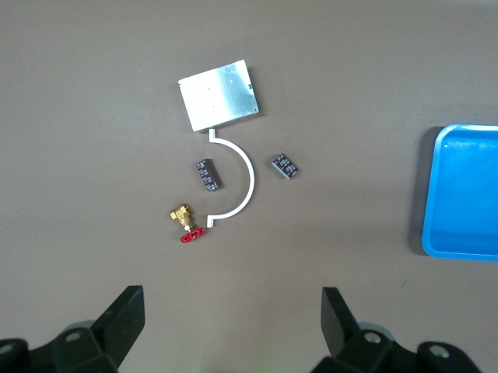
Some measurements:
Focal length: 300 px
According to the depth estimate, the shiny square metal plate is 0.56 meters from the camera.
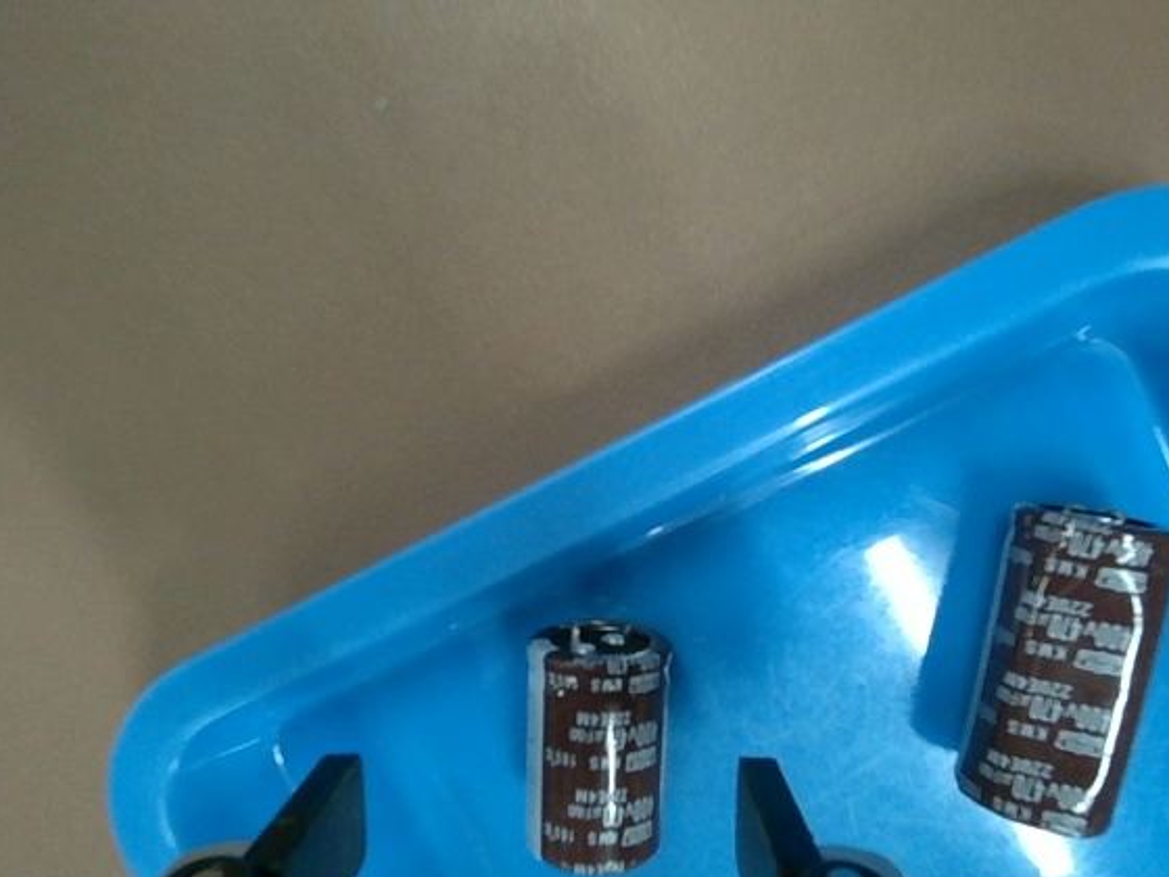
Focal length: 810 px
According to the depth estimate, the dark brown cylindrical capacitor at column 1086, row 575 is 0.15 meters from the camera.
